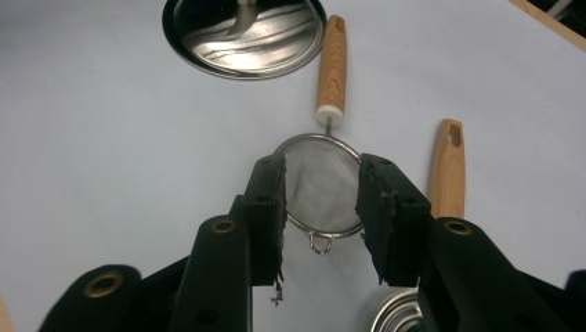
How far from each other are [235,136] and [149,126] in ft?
0.204

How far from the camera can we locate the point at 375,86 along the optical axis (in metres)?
0.255

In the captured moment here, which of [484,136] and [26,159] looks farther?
[484,136]

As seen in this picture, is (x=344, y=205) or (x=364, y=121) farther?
(x=364, y=121)

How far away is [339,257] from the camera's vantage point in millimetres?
190

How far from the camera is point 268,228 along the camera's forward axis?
0.077 meters

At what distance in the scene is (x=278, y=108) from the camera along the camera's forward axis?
0.770 ft

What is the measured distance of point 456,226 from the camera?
73mm

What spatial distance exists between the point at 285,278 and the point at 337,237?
4.1 cm

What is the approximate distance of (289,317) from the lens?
0.568 ft

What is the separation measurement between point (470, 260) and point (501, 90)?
27.0 cm

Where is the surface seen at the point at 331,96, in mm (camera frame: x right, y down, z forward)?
(27, -49, 211)

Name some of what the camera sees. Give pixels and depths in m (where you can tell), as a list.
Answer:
- small mesh strainer (321,187)
- wooden handle (332,65): 0.227 m

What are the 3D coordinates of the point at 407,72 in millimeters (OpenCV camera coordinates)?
(102, -82, 265)

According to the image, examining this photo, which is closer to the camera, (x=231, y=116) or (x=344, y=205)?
(x=344, y=205)

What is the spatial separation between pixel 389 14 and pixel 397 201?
28.0 centimetres

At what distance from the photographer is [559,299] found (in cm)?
6.0

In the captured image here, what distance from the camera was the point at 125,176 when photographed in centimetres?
20.0
